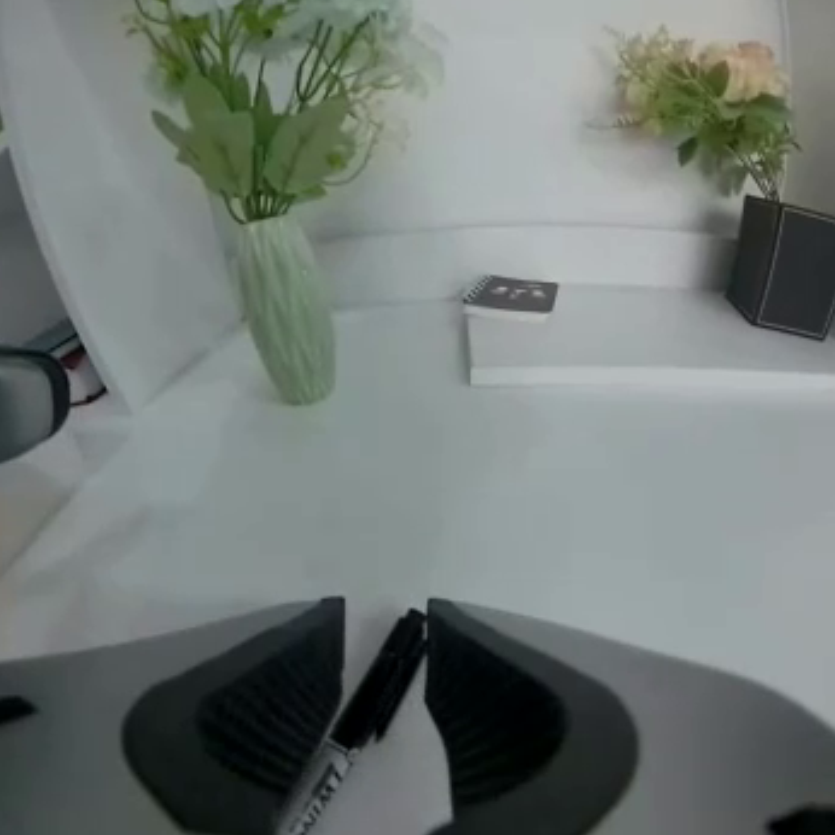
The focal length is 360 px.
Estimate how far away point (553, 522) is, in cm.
15.5
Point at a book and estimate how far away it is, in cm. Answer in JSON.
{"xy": [515, 293], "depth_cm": 33.7}
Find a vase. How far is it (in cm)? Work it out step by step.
Pixel: (288, 310)
Endpoints: (244, 316), (327, 297)
Span in the image = sqrt((327 - 244)^2 + (316 - 297)^2) = 85 px
Real span: about 5.3 cm
Depth = focal length * real span / span in the image = 360 * 5.3 / 85 = 22.4 cm
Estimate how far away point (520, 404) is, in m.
0.229
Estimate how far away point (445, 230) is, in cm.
37.3
